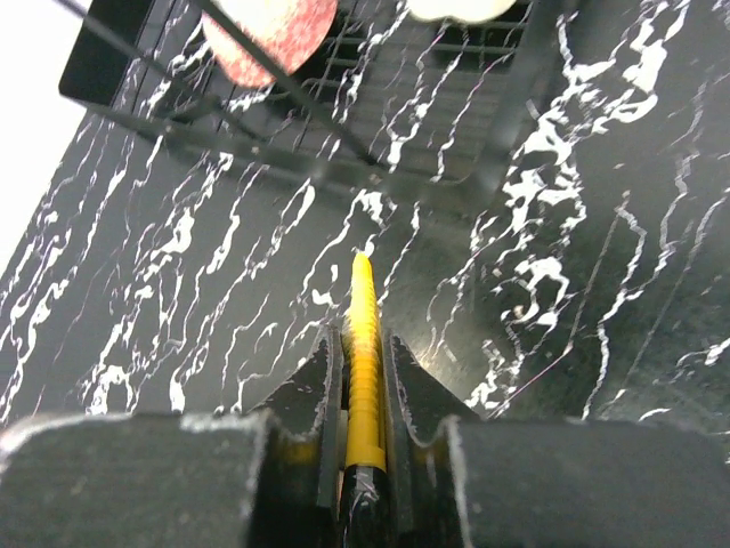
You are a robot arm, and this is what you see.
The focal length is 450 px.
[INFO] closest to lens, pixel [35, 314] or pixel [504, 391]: Pixel [504, 391].
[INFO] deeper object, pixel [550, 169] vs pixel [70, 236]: Pixel [70, 236].
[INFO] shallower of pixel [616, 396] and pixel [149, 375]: Pixel [616, 396].
